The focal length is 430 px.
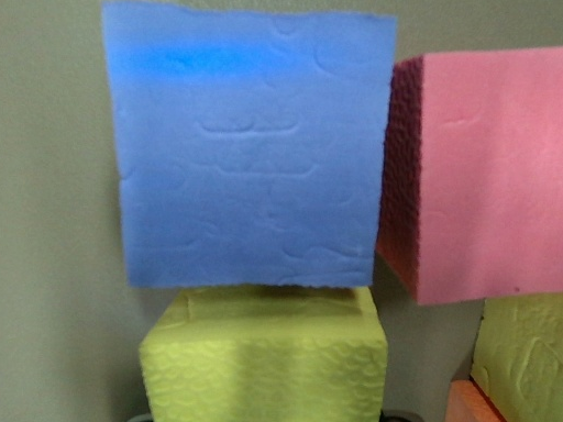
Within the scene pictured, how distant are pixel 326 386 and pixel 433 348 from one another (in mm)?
90

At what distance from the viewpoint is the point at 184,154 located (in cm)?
9.4

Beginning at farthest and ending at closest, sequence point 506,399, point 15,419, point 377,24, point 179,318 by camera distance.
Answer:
point 15,419
point 506,399
point 179,318
point 377,24

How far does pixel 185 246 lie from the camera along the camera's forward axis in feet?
0.325

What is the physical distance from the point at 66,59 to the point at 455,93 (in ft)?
0.406

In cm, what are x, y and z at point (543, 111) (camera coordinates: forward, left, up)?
(8.9, -5.7, 2.2)

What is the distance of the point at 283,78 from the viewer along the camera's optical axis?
9.0cm

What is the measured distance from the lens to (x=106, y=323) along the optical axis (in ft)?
0.550

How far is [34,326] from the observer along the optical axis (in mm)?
167

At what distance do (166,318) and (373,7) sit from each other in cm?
11.8

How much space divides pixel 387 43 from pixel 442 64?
1.3 centimetres

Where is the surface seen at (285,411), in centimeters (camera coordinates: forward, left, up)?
(10.5, -0.1, -5.1)

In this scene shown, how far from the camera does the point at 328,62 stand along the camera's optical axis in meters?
0.089

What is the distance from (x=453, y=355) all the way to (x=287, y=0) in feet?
0.502

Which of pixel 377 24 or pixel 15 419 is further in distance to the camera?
pixel 15 419

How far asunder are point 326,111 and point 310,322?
0.169ft

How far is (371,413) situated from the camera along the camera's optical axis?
0.342 ft

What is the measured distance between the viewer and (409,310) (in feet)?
0.554

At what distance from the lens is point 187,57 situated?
0.089 metres

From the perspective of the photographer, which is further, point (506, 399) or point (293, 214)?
point (506, 399)

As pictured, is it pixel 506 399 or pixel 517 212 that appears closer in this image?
pixel 517 212

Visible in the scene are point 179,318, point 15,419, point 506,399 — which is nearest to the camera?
point 179,318

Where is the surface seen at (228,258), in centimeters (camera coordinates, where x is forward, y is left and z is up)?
(10.0, 1.2, -1.1)
